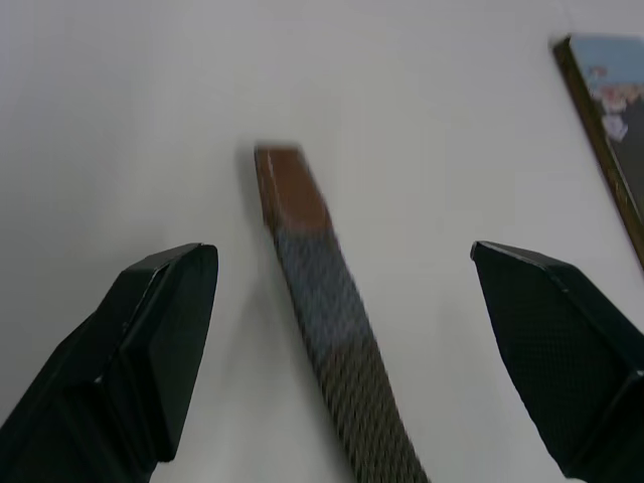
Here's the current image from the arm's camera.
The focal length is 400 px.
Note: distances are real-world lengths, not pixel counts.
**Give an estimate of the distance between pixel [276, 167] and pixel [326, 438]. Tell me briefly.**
The estimated distance from pixel [326, 438] to pixel [276, 167] is 9.6 centimeters.

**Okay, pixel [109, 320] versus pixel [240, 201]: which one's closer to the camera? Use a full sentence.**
In the depth comparison of pixel [109, 320] and pixel [240, 201], the closer one is pixel [109, 320].

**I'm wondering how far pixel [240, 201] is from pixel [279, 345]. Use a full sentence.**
The segment joining pixel [279, 345] and pixel [240, 201] has a length of 5.4 centimeters.

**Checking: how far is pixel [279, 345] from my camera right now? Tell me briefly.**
Pixel [279, 345] is at a depth of 13.4 centimeters.

